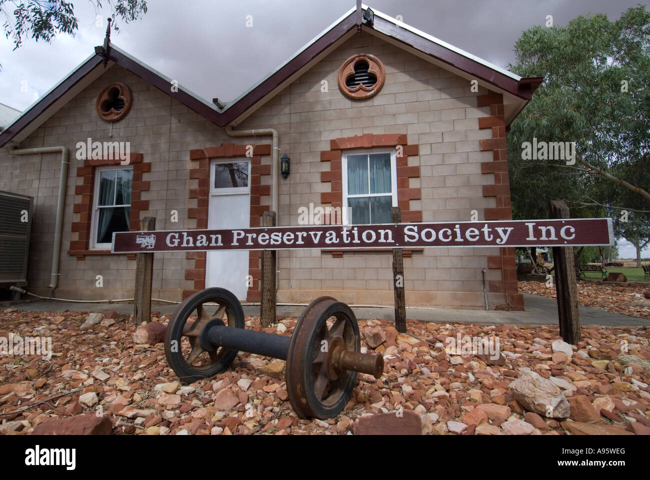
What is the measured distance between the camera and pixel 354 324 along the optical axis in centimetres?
277

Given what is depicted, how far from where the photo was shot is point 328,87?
7066mm

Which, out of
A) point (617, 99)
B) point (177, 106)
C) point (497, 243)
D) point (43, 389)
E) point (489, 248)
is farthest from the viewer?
point (617, 99)

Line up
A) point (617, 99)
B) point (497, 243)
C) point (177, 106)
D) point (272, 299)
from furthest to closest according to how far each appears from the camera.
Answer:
point (617, 99) → point (177, 106) → point (272, 299) → point (497, 243)

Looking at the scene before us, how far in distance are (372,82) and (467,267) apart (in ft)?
13.8

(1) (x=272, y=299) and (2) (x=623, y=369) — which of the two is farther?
(1) (x=272, y=299)

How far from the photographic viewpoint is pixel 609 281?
15.2 meters

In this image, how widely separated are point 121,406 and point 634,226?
87.7 ft

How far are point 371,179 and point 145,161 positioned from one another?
5.20m

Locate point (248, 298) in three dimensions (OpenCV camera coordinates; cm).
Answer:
(-159, 121, 691)

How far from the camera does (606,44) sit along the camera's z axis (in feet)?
45.0

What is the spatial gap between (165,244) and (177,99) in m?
4.15

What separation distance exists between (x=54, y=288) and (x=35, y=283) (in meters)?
0.65

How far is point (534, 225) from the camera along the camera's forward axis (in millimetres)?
3783

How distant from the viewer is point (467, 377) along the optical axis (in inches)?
118

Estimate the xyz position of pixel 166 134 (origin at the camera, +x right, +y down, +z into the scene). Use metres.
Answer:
(-3.66, -2.44, 7.69)

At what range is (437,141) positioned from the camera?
6.44 m

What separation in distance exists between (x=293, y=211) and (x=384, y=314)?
2773 mm

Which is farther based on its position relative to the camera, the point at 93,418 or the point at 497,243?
the point at 497,243

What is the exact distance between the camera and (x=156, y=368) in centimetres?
342

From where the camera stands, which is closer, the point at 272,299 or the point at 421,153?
the point at 272,299

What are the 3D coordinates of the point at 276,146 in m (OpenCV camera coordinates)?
(-1.02, -1.96, 7.02)

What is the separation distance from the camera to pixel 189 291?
278 inches
